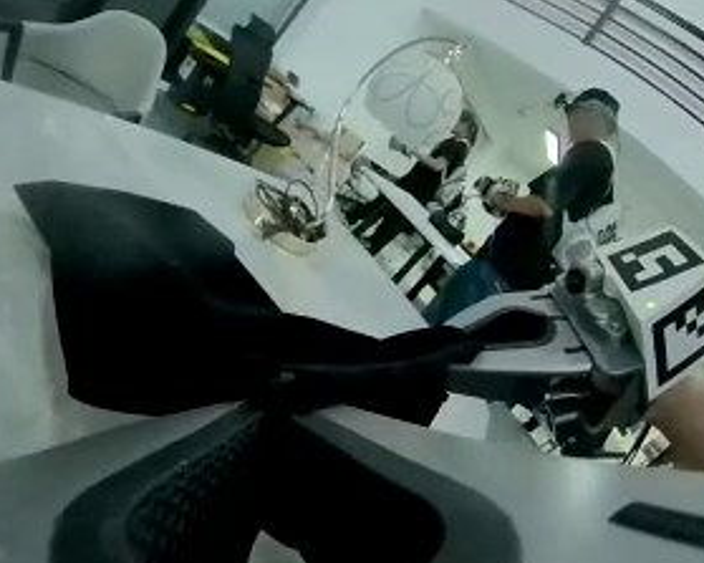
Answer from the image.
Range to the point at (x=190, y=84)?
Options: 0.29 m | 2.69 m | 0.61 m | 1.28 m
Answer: 2.69 m
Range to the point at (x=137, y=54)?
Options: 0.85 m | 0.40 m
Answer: 0.85 m
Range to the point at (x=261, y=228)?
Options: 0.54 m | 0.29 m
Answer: 0.54 m
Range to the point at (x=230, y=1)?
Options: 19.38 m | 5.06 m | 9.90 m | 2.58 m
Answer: 2.58 m
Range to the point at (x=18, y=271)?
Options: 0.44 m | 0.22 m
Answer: 0.22 m
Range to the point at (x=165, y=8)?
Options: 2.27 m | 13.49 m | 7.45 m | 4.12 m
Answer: 2.27 m
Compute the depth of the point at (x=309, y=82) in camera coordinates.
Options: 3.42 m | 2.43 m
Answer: 3.42 m
